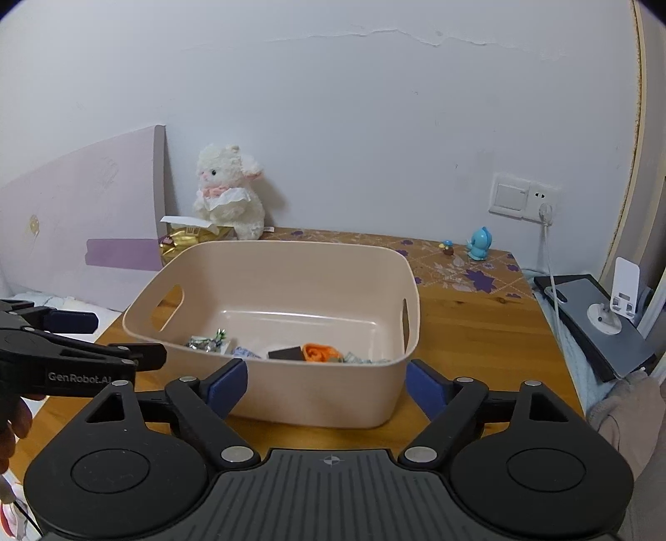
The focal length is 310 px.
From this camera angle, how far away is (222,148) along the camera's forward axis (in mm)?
562

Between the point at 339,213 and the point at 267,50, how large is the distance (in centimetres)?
41.1

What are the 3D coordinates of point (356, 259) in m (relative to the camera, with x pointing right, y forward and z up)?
(0.033, 0.398, 0.043)

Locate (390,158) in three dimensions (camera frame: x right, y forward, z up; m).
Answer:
(0.125, 0.599, 0.280)

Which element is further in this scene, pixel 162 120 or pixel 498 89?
pixel 162 120

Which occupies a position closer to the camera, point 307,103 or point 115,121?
point 307,103

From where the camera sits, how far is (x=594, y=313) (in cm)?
48.9

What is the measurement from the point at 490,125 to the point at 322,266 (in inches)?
18.42

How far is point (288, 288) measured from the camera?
434 mm

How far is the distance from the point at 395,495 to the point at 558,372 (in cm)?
44.2

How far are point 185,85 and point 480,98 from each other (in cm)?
65.7

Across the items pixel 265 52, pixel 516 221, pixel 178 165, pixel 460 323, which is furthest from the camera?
pixel 178 165

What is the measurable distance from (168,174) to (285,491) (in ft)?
2.811

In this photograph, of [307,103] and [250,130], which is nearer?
[307,103]

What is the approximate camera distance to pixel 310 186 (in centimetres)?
66.7

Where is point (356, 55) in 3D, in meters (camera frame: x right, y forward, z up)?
(0.050, 0.485, 0.470)

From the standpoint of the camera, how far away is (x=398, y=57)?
471mm

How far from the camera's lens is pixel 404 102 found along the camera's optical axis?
0.524 m

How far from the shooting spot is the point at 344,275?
412 millimetres

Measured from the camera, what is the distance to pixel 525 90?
440 millimetres

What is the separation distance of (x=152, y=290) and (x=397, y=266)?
29.6cm

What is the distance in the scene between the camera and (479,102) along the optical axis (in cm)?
48.7

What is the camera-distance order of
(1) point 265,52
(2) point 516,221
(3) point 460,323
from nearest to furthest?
(3) point 460,323 → (1) point 265,52 → (2) point 516,221
